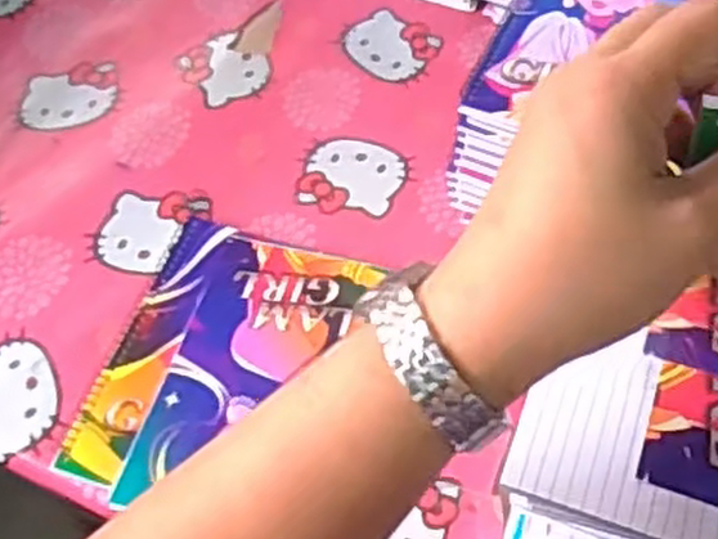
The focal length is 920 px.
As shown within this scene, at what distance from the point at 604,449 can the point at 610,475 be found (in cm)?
1.1

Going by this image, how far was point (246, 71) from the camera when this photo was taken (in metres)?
0.780

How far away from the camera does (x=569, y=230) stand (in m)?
0.254

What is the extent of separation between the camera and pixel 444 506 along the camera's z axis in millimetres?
582

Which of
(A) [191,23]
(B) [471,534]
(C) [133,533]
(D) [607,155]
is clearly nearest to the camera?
(D) [607,155]

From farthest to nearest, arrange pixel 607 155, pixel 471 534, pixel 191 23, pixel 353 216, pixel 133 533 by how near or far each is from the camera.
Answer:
pixel 191 23 → pixel 353 216 → pixel 471 534 → pixel 133 533 → pixel 607 155

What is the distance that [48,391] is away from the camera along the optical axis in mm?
648

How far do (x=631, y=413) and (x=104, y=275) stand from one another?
0.431m

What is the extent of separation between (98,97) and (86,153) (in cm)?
5.7

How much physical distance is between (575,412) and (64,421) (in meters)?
0.378

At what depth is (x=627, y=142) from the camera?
0.252m

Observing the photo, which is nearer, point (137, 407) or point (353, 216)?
point (137, 407)

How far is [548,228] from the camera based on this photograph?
0.255 meters

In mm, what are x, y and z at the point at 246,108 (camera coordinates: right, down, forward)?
(-93, -134, 765)

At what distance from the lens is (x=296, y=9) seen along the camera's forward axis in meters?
0.813

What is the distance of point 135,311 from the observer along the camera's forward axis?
66.0 centimetres

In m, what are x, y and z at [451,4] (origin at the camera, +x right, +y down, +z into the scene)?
(0.082, -0.237, 0.805)

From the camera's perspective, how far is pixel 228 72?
781mm

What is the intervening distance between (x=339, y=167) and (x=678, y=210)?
19.31 inches

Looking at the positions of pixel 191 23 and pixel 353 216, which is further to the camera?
pixel 191 23

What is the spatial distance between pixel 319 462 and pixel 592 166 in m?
0.113

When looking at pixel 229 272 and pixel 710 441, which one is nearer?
pixel 710 441

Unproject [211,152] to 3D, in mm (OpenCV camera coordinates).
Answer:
(-118, -95, 748)
